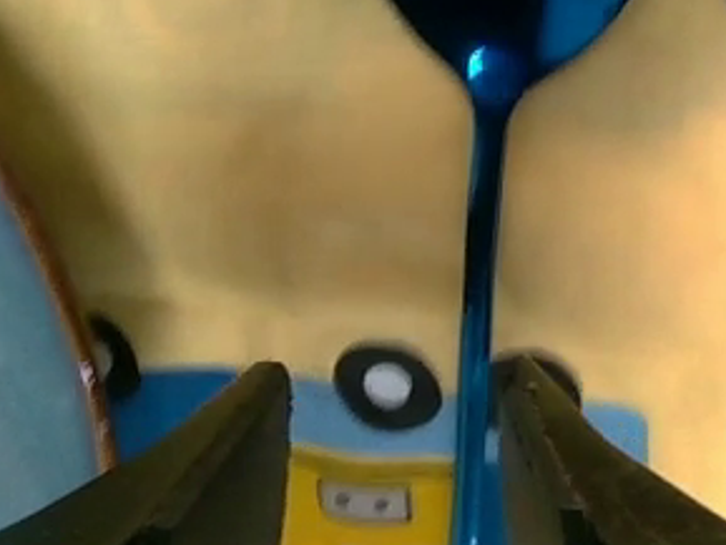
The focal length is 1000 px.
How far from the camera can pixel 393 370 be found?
0.541 ft

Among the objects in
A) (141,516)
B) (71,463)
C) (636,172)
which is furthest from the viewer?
(71,463)

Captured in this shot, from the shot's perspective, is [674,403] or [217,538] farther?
[674,403]

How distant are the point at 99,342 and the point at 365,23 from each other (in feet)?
0.254

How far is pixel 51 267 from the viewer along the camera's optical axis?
5.50 inches

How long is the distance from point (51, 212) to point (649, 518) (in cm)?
11.6

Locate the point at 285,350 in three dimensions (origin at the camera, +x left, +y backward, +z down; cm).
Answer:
(1.3, -16.8, 1.3)

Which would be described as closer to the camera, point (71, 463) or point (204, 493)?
point (204, 493)

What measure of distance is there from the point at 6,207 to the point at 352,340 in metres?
0.058

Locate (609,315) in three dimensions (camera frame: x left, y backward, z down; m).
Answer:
(-0.038, -0.150, 0.006)

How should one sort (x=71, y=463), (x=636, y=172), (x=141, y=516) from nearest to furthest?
(x=141, y=516) < (x=636, y=172) < (x=71, y=463)

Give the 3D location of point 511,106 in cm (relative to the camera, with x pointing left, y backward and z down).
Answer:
(-2.1, -13.6, -2.3)

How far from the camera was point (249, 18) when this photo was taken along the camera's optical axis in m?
0.141

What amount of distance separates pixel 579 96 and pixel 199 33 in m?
0.055

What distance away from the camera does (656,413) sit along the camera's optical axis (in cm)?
15.6

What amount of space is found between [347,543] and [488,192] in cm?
7.9

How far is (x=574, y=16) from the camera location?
4.95 inches

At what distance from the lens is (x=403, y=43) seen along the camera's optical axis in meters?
0.137

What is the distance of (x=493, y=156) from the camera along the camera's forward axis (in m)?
0.141

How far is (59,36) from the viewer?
0.150m

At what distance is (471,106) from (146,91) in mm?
49

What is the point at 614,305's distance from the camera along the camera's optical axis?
0.149 meters

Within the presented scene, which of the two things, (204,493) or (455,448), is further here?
(455,448)
